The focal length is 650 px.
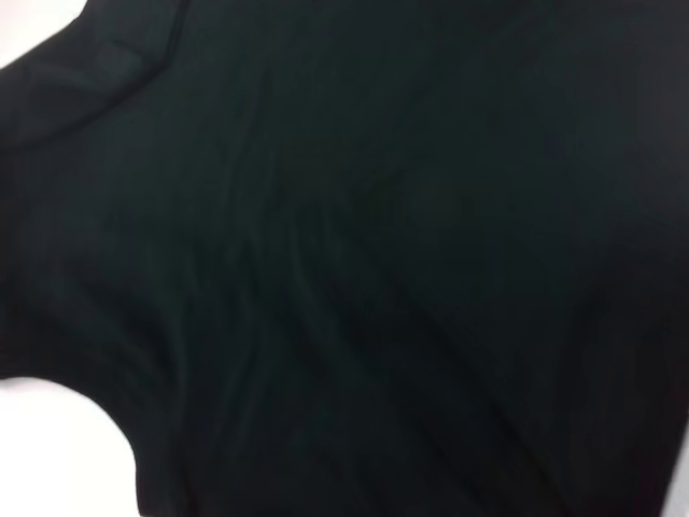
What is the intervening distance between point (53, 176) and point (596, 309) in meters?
0.351

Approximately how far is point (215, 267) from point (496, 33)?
16.8 cm

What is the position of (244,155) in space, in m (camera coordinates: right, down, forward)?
(-0.055, -0.055, 0.341)

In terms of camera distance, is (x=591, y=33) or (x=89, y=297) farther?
(x=89, y=297)

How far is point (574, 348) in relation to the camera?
218mm

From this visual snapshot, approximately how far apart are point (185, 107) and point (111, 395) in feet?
0.558

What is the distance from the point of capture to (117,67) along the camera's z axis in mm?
440

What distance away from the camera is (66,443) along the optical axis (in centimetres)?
32.4

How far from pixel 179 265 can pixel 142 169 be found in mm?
82

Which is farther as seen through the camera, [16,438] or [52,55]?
[52,55]

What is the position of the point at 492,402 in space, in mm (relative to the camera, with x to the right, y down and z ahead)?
(49, 49, 224)

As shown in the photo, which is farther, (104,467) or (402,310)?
(104,467)

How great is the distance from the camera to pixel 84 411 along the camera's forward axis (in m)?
0.327

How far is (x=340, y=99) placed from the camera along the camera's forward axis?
321 mm

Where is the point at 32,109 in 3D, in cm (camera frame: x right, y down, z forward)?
(-22.7, -10.8, 47.0)

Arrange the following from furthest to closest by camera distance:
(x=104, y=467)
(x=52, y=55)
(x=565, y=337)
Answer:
(x=52, y=55) > (x=104, y=467) > (x=565, y=337)

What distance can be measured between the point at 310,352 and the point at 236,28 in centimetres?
22.0

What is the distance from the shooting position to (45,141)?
44.6 cm

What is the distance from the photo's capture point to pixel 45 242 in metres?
0.398

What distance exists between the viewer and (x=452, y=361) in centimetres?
23.7

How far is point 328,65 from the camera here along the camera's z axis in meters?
0.336

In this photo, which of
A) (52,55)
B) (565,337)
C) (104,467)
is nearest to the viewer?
(565,337)

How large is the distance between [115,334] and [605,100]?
9.98 inches
